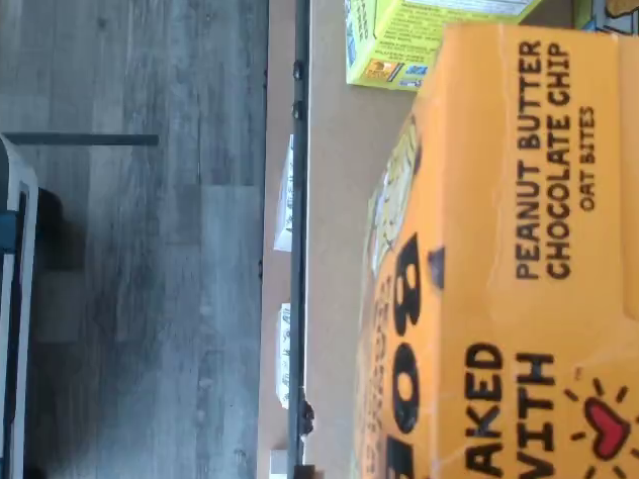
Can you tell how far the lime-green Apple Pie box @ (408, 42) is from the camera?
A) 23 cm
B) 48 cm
A
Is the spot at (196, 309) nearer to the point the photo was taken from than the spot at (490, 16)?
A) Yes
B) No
B
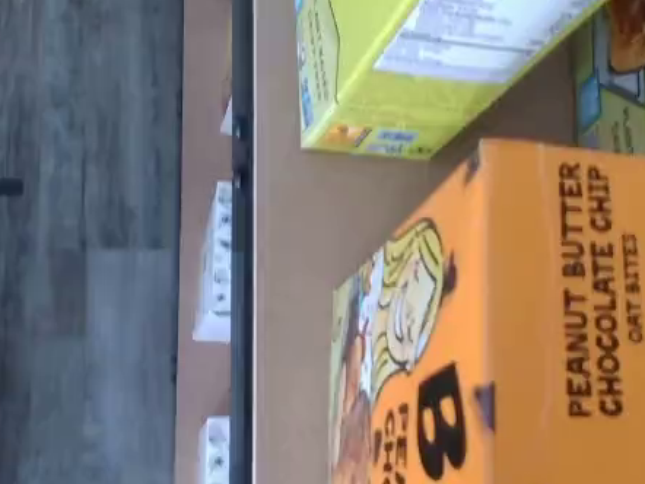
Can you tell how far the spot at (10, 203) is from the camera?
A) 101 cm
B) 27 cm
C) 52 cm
A
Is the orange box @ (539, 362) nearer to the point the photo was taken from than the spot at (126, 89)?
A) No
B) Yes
B
